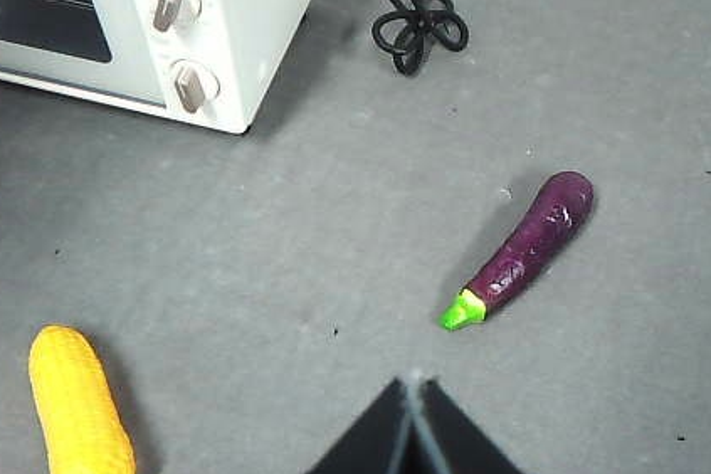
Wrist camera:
camera proximity the purple eggplant at pixel column 528, row 247 vs the yellow corn cob at pixel column 79, row 421:
the yellow corn cob
the purple eggplant at pixel column 528, row 247 est. width:
33mm
